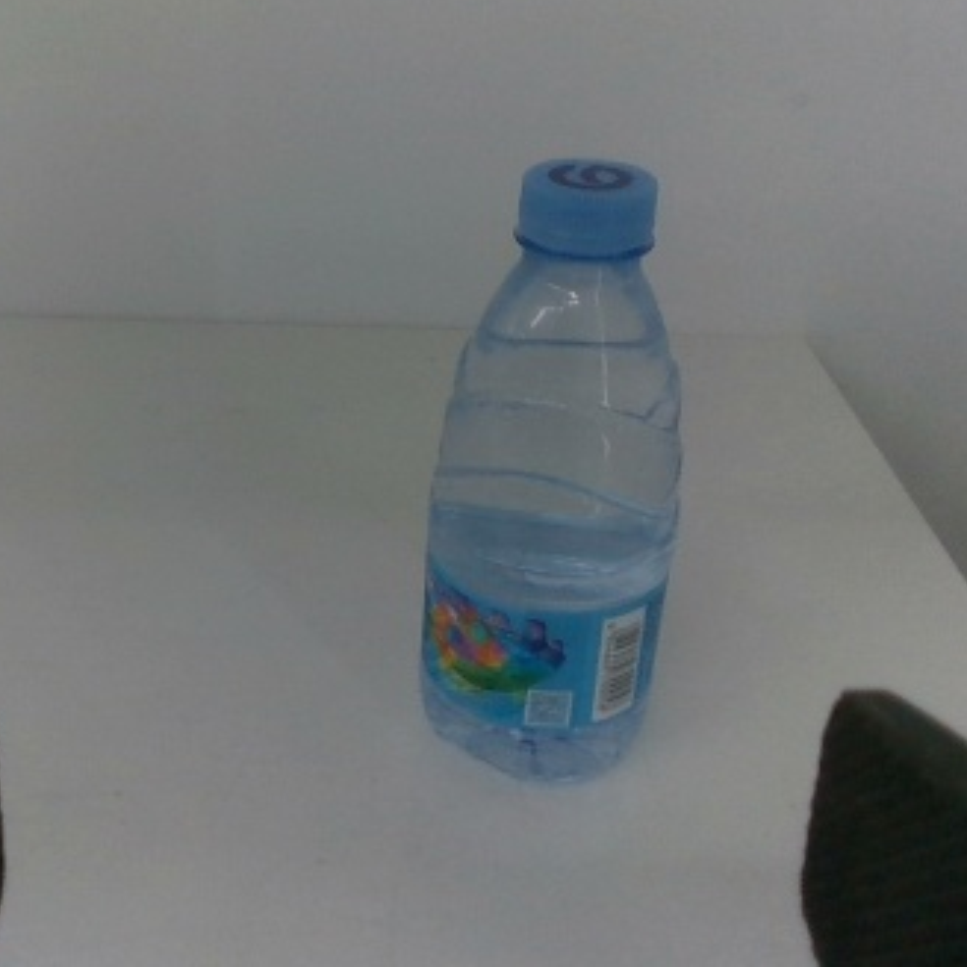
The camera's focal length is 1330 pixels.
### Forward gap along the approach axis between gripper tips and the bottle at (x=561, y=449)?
8.0 inches.

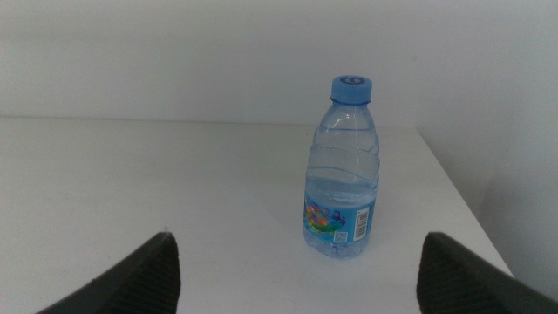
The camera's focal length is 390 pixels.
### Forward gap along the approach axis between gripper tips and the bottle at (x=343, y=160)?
8.1 inches.

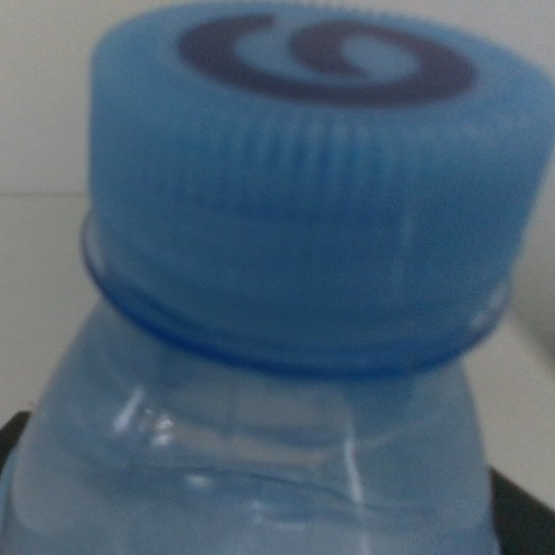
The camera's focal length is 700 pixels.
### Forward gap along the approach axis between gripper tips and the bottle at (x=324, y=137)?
11.3 inches.

